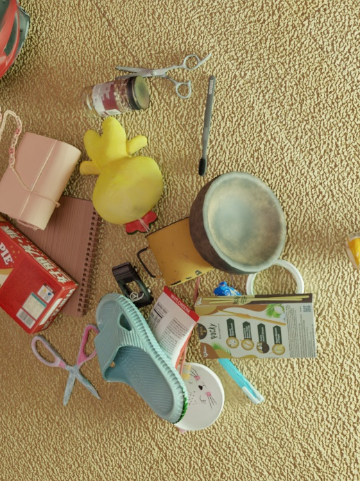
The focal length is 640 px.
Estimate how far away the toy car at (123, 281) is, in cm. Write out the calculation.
Opposite edges: (118, 264), (146, 306)
Actual size across the view ≈ 8.6 cm
Size in pixels = √((146 − 118)² + (306 − 264)²) = 50 px
Distance = focal length × actual size ÷ size in pixels = 640 × 8.6 ÷ 50 = 110.1 cm
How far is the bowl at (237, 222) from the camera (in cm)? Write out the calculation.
Opposite edges: (237, 171), (237, 274)
Actual size across the view ≈ 16.1 cm
Size in pixels = 274 − 171 = 103 px
Distance = focal length × actual size ÷ size in pixels = 640 × 16.1 ÷ 103 = 100.0 cm
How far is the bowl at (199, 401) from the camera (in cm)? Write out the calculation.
Opposite edges: (195, 362), (183, 432)
Actual size across the view ≈ 12.1 cm
Size in pixels = √((195 − 183)² + (432 − 362)²) = 71 px
Distance = focal length × actual size ÷ size in pixels = 640 × 12.1 ÷ 71 = 109.1 cm
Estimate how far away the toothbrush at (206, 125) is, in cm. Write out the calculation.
Opposite edges: (213, 75), (201, 176)
Actual size across the view ≈ 16.9 cm
Size in pixels = √((213 − 201)² + (176 − 75)²) = 102 px
Distance = focal length × actual size ÷ size in pixels = 640 × 16.9 ÷ 102 = 106.0 cm
